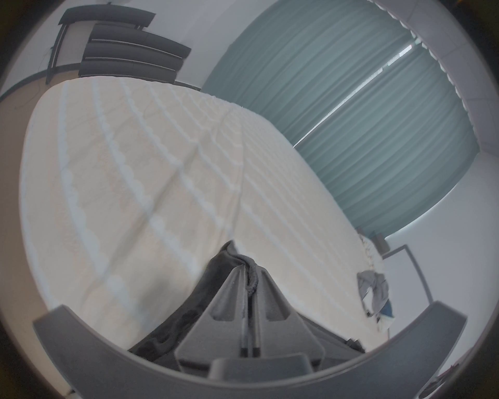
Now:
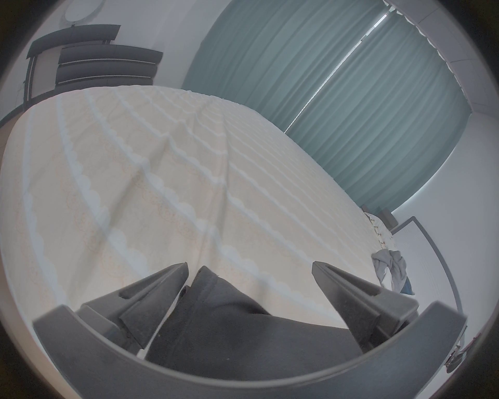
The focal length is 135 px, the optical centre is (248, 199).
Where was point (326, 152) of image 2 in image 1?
[330, 171]
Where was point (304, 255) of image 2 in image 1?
[294, 259]
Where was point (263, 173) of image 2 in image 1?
[270, 186]
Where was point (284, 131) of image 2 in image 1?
[293, 146]
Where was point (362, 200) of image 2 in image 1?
[359, 223]
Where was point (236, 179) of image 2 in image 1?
[248, 188]
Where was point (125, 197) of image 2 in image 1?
[164, 190]
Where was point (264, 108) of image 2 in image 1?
[278, 121]
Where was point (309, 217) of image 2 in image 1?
[303, 229]
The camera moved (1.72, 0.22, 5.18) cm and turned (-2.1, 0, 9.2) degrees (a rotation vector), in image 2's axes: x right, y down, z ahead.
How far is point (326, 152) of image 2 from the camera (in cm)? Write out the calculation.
Match in image 1: (330, 171)
Lens distortion: too large to triangulate
Estimated depth: about 130.0 cm
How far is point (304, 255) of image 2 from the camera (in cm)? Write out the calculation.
Match in image 1: (294, 259)
Lens distortion: too large to triangulate
Estimated depth: about 21.9 cm
